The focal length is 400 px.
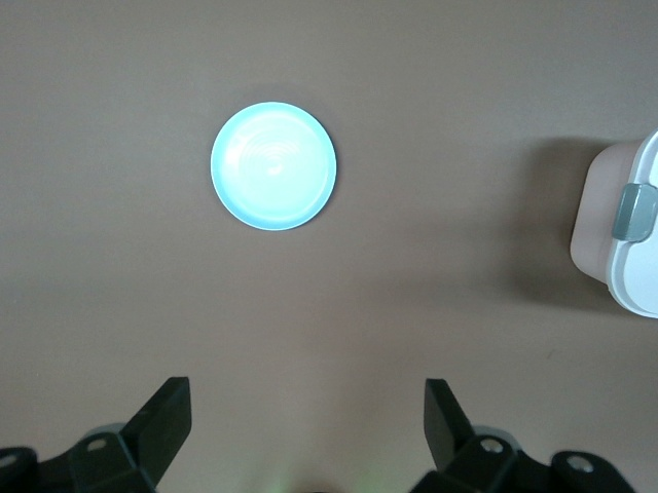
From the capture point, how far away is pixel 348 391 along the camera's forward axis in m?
0.67

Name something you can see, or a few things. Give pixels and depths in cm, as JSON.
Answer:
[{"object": "white box", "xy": [633, 237], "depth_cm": 45.0}, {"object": "blue plate", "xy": [272, 164], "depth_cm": 59.3}]

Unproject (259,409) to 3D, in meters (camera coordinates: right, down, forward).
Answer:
(-0.124, 0.270, 0.677)

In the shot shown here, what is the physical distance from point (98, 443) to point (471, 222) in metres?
0.58

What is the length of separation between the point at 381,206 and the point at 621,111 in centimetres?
37.1

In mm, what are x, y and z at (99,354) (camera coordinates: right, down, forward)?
(-393, 176, 667)

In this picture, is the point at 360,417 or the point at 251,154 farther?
the point at 360,417

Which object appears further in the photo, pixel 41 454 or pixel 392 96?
pixel 41 454

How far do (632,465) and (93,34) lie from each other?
110.2 cm

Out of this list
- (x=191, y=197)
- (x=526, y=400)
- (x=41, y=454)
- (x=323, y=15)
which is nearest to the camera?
(x=323, y=15)

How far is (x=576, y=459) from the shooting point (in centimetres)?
9.8

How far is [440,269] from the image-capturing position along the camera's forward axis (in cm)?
62.3

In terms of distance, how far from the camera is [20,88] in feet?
1.95

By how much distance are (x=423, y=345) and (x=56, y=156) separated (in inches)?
25.53

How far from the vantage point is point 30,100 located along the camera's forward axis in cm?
59.5

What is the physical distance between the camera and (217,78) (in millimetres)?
581

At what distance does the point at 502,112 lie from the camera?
1.896ft

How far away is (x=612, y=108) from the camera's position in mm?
572
